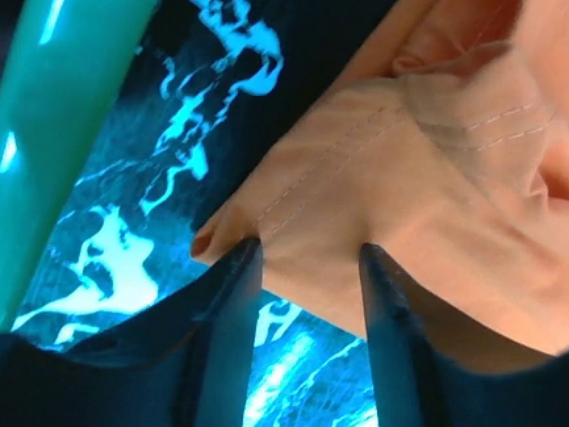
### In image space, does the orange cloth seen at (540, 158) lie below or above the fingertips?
Above

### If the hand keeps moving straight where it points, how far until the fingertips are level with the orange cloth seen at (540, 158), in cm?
~0.7 cm

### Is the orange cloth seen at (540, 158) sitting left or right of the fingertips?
Right

